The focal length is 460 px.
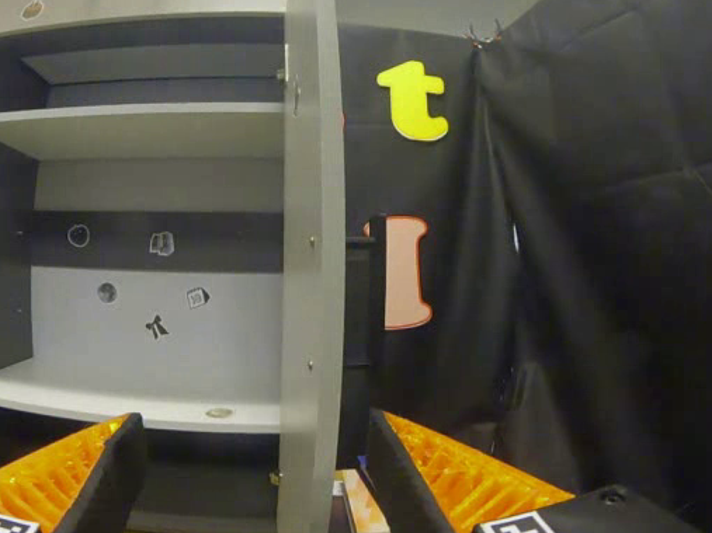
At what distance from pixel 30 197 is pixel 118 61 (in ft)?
1.121

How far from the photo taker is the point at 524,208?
1.098 m

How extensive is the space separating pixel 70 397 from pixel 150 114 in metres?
0.465

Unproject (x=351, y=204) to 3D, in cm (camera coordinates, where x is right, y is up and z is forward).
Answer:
(-0.8, 17.9, 114.6)

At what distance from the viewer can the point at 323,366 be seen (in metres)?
0.280

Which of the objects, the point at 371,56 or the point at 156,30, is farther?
the point at 371,56

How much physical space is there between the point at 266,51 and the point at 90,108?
0.309 meters

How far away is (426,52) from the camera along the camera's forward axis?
1229 millimetres

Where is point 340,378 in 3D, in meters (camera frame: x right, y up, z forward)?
(-0.008, -0.082, 0.285)

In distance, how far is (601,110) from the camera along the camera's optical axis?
0.784m

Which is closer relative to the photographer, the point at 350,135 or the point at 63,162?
the point at 63,162

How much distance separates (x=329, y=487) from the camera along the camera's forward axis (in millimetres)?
281

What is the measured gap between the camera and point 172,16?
1.585ft

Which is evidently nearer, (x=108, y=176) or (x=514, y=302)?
(x=108, y=176)

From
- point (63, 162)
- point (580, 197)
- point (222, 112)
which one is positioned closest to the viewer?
point (222, 112)

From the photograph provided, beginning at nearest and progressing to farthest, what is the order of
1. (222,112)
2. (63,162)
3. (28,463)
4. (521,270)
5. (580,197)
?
(28,463)
(222,112)
(63,162)
(580,197)
(521,270)

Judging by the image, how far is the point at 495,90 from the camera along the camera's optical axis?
1.157 metres

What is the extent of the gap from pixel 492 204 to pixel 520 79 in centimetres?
38.7

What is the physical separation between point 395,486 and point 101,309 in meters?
0.800

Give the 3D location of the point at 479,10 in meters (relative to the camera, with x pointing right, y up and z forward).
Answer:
(0.487, 0.979, 1.305)

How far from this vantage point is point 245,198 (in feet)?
2.653

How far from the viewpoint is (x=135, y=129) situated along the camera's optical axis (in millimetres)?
548

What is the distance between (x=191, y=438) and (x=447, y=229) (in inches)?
33.46
